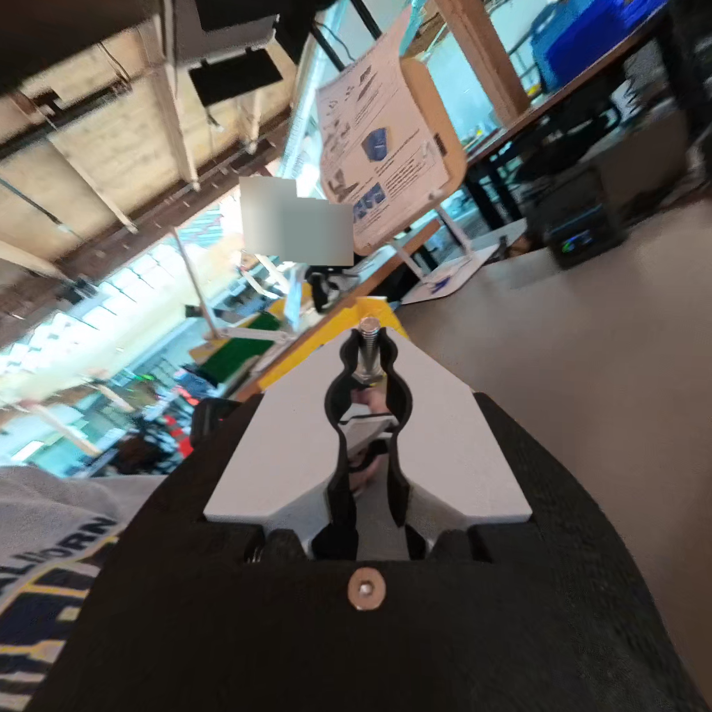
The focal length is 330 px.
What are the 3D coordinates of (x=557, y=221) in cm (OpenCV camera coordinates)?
(26.0, -17.2, 41.2)

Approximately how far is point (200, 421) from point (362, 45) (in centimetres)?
517.0

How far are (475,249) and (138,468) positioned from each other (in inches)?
182.36

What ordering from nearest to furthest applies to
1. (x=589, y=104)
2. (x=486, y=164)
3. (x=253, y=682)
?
1. (x=253, y=682)
2. (x=589, y=104)
3. (x=486, y=164)

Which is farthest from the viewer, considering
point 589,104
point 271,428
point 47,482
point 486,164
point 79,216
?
point 79,216

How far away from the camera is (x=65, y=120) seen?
2823 mm

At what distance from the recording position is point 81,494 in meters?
0.356

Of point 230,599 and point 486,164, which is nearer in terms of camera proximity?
point 230,599

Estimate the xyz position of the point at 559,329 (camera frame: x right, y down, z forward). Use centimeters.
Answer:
(21.3, -2.8, 33.4)

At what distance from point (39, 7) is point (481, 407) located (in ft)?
9.280

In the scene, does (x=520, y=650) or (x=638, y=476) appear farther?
(x=638, y=476)

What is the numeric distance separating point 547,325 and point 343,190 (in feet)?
1.941

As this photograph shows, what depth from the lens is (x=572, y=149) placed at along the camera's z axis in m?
2.013

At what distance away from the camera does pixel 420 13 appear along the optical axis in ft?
14.223

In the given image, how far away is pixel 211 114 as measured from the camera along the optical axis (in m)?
4.858

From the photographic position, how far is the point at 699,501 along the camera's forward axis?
0.158m

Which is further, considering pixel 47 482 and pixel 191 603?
pixel 47 482

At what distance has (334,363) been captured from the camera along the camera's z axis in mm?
110

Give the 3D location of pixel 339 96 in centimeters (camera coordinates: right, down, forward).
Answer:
(-3.4, -61.3, 78.9)

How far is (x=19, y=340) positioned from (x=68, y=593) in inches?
251.37

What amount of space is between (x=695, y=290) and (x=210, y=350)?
1.162 metres

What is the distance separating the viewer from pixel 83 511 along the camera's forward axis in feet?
1.072

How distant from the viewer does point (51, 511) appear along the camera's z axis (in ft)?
1.020
